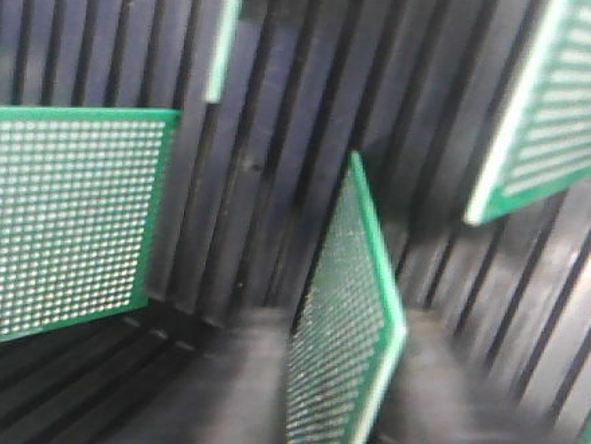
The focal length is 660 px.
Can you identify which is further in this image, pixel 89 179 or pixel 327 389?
pixel 89 179

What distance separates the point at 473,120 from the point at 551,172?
55 millimetres

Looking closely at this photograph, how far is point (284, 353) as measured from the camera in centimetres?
9.6

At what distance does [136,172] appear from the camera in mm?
169

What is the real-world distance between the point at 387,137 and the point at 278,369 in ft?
0.257

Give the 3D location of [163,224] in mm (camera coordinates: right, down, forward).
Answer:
(-36, 0, 181)

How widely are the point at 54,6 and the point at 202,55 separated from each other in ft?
0.140

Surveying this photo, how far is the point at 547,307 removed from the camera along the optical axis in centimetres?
15.3

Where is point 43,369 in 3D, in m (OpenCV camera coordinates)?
(-0.059, 0.034, 0.159)

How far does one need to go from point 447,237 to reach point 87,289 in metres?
0.093

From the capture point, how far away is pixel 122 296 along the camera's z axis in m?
0.183

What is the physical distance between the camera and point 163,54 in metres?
0.167

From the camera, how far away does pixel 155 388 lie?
0.162 metres

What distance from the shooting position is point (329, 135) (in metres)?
0.158

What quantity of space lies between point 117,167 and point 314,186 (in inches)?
1.91

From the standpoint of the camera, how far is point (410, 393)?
3.30 inches

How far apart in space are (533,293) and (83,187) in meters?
0.109

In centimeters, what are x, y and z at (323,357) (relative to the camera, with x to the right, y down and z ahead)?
(0.5, 2.6, 12.7)

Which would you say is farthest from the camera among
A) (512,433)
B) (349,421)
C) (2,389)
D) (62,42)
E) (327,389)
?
(62,42)

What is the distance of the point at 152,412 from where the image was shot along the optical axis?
0.268 feet

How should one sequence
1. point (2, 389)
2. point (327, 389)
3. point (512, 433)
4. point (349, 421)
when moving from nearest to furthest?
point (512, 433) < point (349, 421) < point (327, 389) < point (2, 389)

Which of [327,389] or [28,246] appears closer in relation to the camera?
[327,389]
